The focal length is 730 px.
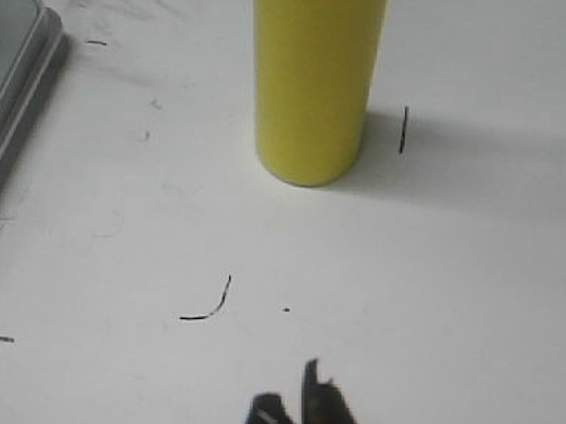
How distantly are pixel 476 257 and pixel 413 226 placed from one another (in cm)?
3.9

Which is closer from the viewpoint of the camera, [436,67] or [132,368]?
[132,368]

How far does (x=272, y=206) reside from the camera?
1.378ft

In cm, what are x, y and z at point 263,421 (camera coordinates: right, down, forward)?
(-0.3, 2.9, 10.0)

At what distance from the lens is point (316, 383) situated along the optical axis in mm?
361

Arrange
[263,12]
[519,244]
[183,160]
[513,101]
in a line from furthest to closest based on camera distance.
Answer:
[513,101] → [183,160] → [519,244] → [263,12]

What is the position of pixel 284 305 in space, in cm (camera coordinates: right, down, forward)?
(0.1, 5.0, 38.4)

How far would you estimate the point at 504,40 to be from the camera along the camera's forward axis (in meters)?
0.50

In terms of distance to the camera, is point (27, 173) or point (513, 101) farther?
point (513, 101)

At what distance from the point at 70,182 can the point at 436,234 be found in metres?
0.21

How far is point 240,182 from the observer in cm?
42.9

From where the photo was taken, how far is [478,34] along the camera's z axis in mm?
501

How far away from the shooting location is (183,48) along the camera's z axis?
0.49 m

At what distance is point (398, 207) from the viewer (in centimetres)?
42.2

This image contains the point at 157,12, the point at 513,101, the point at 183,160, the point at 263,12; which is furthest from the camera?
the point at 157,12

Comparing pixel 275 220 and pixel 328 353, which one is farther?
pixel 275 220

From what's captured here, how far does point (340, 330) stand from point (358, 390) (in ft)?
0.11

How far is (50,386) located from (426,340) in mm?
190

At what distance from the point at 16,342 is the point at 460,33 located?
343mm

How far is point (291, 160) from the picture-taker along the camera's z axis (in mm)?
413

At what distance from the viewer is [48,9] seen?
0.47 meters

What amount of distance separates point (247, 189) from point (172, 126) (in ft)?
0.22

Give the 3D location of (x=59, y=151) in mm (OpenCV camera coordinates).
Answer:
(-132, -36, 436)
